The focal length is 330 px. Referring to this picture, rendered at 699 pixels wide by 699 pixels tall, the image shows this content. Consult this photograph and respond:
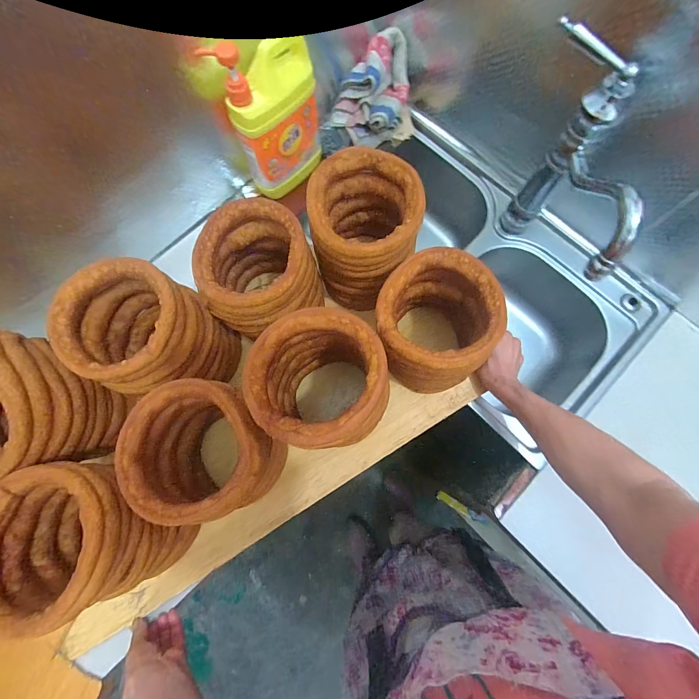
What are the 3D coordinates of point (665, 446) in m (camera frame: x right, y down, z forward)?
(0.854, 0.261, 0.890)

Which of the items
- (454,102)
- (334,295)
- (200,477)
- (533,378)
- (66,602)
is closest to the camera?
(66,602)

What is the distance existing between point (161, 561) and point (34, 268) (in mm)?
633

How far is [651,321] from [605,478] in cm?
46.2

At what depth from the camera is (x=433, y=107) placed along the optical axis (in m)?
0.710

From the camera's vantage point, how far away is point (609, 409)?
95.6 cm

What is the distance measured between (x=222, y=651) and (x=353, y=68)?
1.731 meters

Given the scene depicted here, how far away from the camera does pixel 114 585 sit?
1.249 ft

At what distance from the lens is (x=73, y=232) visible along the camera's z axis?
724 mm

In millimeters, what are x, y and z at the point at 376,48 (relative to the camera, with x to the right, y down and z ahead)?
(52, -593, 650)

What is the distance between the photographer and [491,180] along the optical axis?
2.287 feet

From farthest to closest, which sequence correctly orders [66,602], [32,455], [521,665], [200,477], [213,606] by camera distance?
[213,606] → [200,477] → [32,455] → [66,602] → [521,665]

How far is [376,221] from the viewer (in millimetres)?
588

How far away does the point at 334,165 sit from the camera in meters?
0.465

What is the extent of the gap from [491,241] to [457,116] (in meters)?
0.275

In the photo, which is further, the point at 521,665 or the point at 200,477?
the point at 200,477

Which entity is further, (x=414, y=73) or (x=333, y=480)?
(x=414, y=73)

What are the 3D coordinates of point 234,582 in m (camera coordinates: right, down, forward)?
(-0.426, 0.861, 1.216)

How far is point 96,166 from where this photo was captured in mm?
715

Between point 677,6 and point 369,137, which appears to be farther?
point 369,137

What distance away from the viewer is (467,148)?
70.8 centimetres

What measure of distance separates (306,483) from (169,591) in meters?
0.270

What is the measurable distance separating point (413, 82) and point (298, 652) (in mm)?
1693
